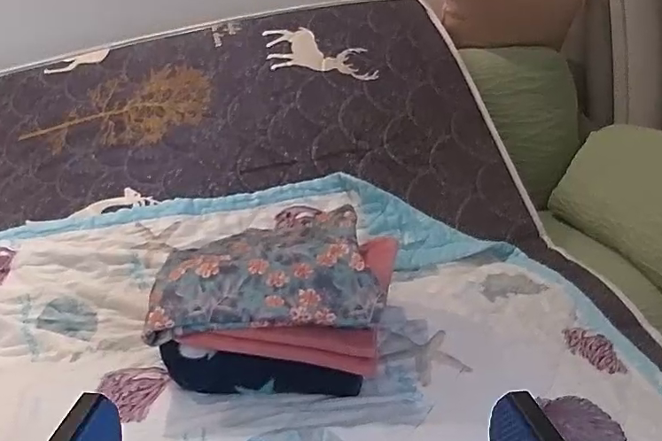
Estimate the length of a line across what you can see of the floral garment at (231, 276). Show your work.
True span ≈ 21.8 cm
Opposite edges: (154, 283), (367, 265)
Span in pixels = √((367 - 154)² + (283 - 265)²) = 214 px
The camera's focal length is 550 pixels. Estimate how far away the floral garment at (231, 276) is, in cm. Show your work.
Distance from the camera = focal length × true span / span in pixels = 550 × 21.8 / 214 = 56.0 cm
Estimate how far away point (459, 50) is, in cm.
125.6
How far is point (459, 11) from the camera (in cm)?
122.1
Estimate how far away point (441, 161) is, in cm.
110.2
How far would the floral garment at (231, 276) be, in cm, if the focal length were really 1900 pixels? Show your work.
Distance from the camera = focal length × true span / span in pixels = 1900 × 21.8 / 214 = 193.6 cm
